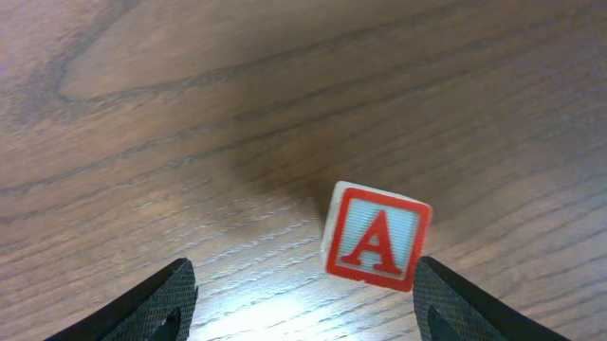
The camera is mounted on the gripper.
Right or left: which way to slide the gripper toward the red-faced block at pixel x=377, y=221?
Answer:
right
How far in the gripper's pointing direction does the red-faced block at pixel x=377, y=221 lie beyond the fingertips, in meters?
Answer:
approx. 0.009 meters
